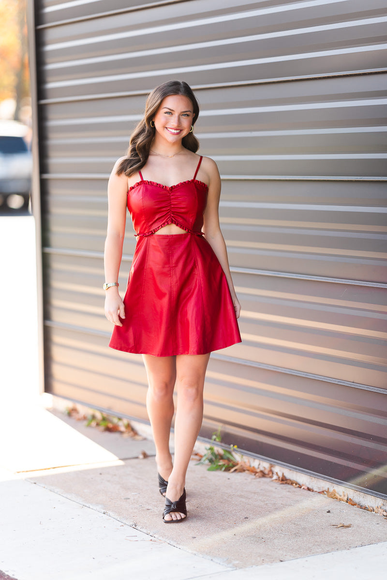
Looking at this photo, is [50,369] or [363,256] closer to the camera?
[363,256]

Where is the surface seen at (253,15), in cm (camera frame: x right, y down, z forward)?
(34, -154, 418)

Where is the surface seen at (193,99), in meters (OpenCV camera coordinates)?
(0.00, -0.92, 3.59)

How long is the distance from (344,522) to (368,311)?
1.04 meters

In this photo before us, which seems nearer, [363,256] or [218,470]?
[363,256]

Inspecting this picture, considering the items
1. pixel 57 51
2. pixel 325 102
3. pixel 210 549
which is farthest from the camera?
pixel 57 51

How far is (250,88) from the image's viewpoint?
4.25m

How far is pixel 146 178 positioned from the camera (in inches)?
142

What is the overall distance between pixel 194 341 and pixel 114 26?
104 inches

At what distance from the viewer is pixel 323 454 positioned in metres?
4.07

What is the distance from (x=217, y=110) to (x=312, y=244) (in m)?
1.06

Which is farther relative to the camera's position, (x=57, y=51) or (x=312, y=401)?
(x=57, y=51)

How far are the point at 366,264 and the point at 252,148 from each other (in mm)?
1007

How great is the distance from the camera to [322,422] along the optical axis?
4055 mm

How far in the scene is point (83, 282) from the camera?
559 cm

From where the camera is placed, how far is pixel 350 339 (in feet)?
12.7

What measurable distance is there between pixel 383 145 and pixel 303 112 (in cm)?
53

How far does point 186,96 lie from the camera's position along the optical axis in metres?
3.55

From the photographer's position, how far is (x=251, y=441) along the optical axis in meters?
4.46

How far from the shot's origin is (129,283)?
3674 mm

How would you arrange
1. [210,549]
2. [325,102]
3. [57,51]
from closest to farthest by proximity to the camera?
[210,549], [325,102], [57,51]

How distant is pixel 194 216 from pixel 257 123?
918 mm

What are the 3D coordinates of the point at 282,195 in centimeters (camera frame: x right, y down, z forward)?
(49, -52, 414)
